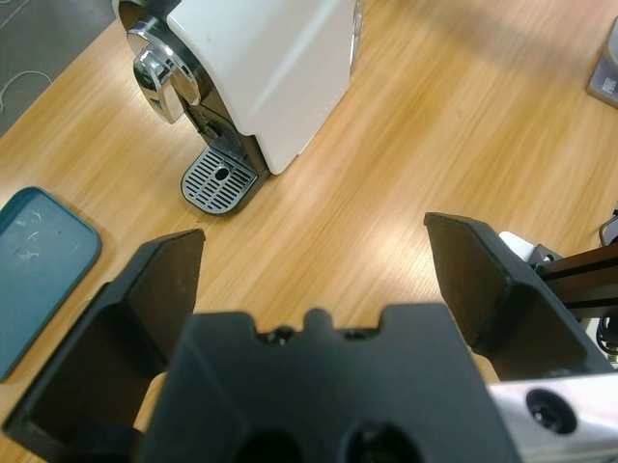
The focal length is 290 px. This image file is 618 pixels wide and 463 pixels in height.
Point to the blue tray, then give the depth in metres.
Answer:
(39,261), 0.374 metres

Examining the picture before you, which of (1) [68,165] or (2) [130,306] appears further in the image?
(1) [68,165]

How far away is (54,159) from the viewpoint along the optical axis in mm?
414

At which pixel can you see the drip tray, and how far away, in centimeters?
(219, 180), 36.3 centimeters

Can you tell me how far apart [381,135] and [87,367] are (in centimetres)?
40.4

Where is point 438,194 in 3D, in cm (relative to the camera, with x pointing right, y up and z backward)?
(15.9, 7.2, -36.9)

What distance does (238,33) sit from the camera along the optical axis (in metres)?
0.207

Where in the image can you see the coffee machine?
(262, 68)

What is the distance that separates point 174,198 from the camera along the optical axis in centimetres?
38.9

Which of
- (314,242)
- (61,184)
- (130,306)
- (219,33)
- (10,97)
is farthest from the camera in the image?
(10,97)

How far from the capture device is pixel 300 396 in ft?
0.145

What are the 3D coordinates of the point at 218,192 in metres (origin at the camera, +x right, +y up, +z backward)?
(-0.121, 0.072, -0.359)

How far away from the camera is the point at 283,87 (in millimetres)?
278

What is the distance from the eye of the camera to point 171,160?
0.403 meters

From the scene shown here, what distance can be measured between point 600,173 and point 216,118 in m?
0.473

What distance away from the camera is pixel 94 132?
1.382 feet

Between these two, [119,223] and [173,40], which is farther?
[119,223]

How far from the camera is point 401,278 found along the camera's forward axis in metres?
0.346

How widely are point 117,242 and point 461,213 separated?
0.447m

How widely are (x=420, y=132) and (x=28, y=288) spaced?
560 mm
